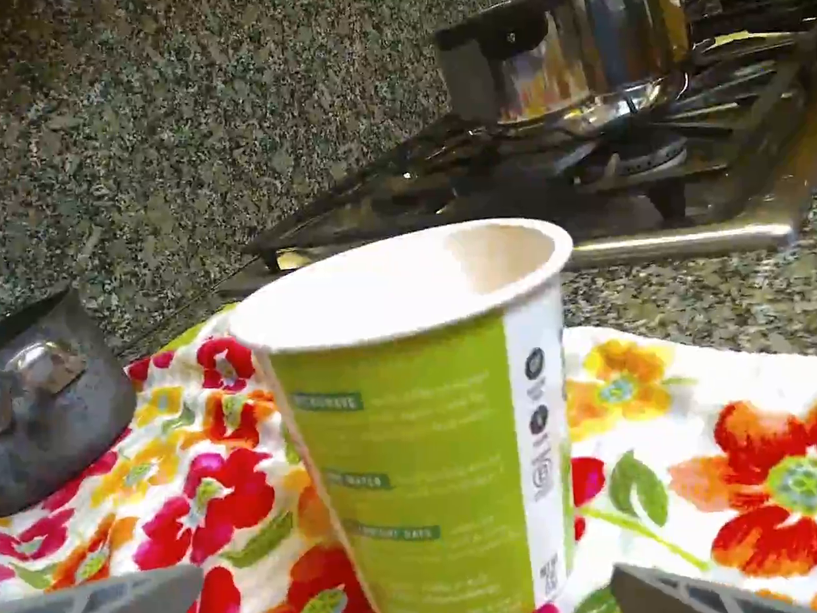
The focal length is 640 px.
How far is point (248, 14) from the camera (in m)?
0.69
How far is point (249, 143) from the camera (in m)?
0.71
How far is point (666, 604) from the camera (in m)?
0.09
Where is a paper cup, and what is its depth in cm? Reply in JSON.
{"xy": [407, 355], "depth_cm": 12.7}
